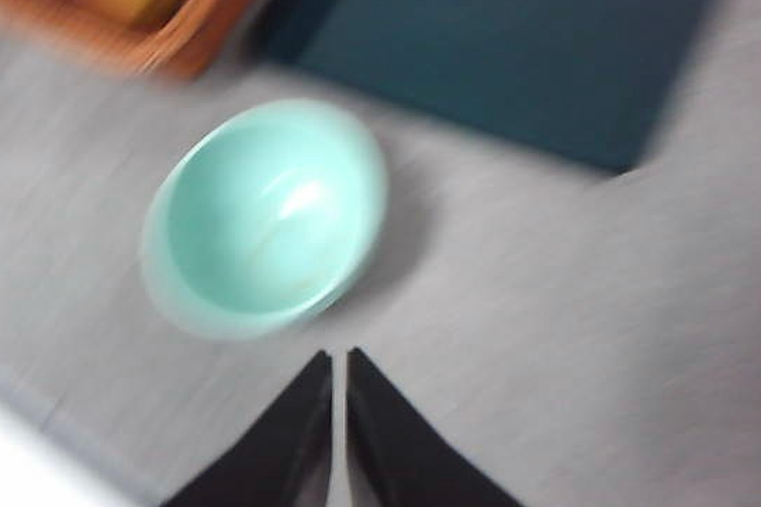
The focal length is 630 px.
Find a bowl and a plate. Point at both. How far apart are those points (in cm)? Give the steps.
Bowl: pixel (265, 218), depth ≈ 37.9 cm
Plate: pixel (494, 24), depth ≈ 39.7 cm
Offset across the image ≈ 18.6 cm
Depth offset = 39.7 - 37.9 = 1.8 cm
Distance = √(offset across the image² + depth offset²) = √(18.6² + 1.8²) = 18.7 cm
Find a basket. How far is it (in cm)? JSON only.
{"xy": [207, 21], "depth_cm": 41.2}
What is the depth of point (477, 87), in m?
0.38
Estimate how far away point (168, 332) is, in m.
0.37
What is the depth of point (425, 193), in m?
0.37
